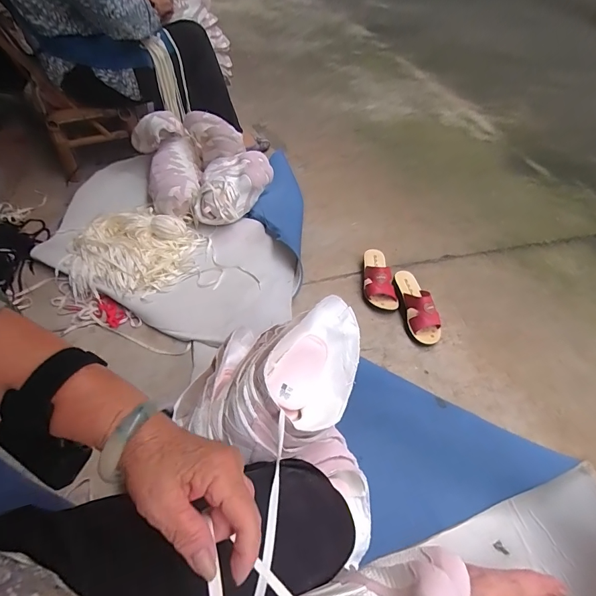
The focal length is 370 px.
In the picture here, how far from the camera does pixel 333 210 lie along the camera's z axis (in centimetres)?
128.9

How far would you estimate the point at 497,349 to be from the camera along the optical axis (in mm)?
972

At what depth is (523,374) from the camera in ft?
3.019

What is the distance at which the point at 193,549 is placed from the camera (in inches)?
9.08

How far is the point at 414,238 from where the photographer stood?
121.9 centimetres

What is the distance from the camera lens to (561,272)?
1.172 metres

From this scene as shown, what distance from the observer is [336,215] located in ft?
4.158

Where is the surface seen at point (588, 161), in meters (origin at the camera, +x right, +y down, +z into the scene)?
(1.274, -0.601, 1.633)

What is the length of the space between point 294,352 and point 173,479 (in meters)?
0.372

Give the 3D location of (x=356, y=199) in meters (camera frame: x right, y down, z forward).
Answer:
(0.209, -0.352, 1.327)

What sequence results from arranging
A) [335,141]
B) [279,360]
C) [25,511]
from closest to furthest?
[25,511]
[279,360]
[335,141]

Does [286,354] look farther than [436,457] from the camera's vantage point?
No

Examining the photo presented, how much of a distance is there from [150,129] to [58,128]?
272 millimetres

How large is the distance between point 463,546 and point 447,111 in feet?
5.893

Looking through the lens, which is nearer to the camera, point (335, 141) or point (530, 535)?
point (530, 535)

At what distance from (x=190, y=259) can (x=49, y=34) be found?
64.4 cm

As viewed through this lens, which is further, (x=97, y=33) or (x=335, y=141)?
(x=335, y=141)

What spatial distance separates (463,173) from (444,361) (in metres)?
0.946

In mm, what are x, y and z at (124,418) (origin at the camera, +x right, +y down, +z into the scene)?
(-121, 84, 259)

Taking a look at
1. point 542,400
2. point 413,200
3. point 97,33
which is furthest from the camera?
point 413,200

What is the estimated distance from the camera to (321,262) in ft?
3.665

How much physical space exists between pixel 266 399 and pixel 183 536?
0.275m

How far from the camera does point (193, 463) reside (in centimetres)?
24.0
